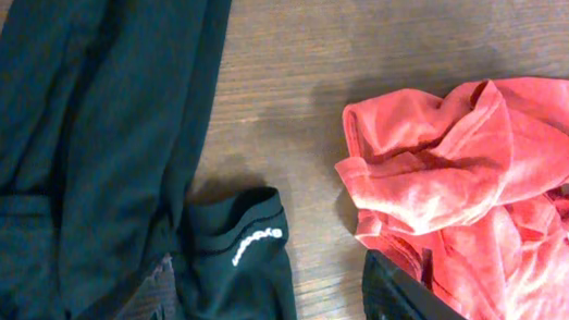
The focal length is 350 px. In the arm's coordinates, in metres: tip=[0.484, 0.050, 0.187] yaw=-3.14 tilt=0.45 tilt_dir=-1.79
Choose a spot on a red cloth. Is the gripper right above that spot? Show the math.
Red cloth: pixel (479, 170)
Where the gripper would land: (243, 181)
Offset right in the image ~ 0.162 m
Offset up in the image ~ 0.016 m
Image right, in the arm's axes = (cos(yaw), sin(yaw)) = (cos(-3.14), sin(-3.14)) = (-1.000, -0.002)
Image up, in the arm's axes = (-sin(yaw), cos(yaw)) = (0.002, -1.000)
Move = offset right * image right + offset up * image up = 0.162 * (-1.000, -0.002) + 0.016 * (0.002, -1.000) = (-0.162, -0.016) m
Goal = tip + move = (0.484, 0.050) + (-0.162, -0.016) = (0.322, 0.034) m
Distance to move = sqrt((-0.162)**2 + (-0.016)**2) = 0.163 m
Lined up (within 0.02 m)? 0.163 >= 0.02, so no
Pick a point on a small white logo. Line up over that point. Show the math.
Small white logo: pixel (273, 232)
Where the gripper would land: (243, 181)
Offset right in the image ~ 0.024 m
Offset up in the image ~ -0.039 m
Image right, in the arm's axes = (cos(yaw), sin(yaw)) = (cos(-3.14), sin(-3.14)) = (-1.000, -0.002)
Image up, in the arm's axes = (-sin(yaw), cos(yaw)) = (0.002, -1.000)
Move = offset right * image right + offset up * image up = 0.024 * (-1.000, -0.002) + (-0.039) * (0.002, -1.000) = (-0.024, 0.039) m
Goal = tip + move = (0.484, 0.050) + (-0.024, 0.039) = (0.460, 0.089) m
Distance to move = sqrt((-0.024)**2 + 0.039**2) = 0.046 m
Lined up before moving (within 0.02 m)? 0.046 >= 0.02, so no
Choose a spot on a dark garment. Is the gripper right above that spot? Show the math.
Dark garment: pixel (99, 94)
Where the gripper would land: (243, 181)
Offset right in the image ~ -0.105 m
Offset up in the image ~ 0.065 m
Image right, in the arm's axes = (cos(yaw), sin(yaw)) = (cos(-3.14), sin(-3.14)) = (-1.000, -0.002)
Image up, in the arm's axes = (-sin(yaw), cos(yaw)) = (0.002, -1.000)
Move = offset right * image right + offset up * image up = -0.105 * (-1.000, -0.002) + 0.065 * (0.002, -1.000) = (0.105, -0.065) m
Goal = tip + move = (0.484, 0.050) + (0.105, -0.065) = (0.589, -0.015) m
Distance to move = sqrt(0.105**2 + (-0.065)**2) = 0.123 m
Lined up (within 0.02 m)? 0.123 >= 0.02, so no
